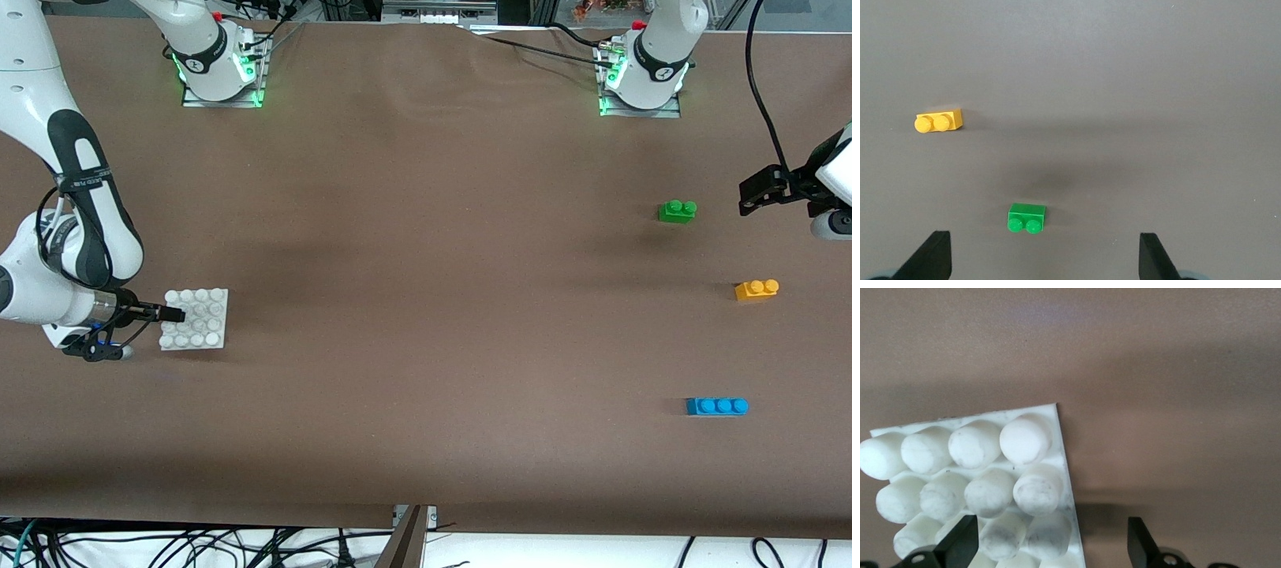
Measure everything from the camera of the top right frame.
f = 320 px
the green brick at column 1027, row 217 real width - 6.5 cm
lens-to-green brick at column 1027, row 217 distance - 55.9 cm
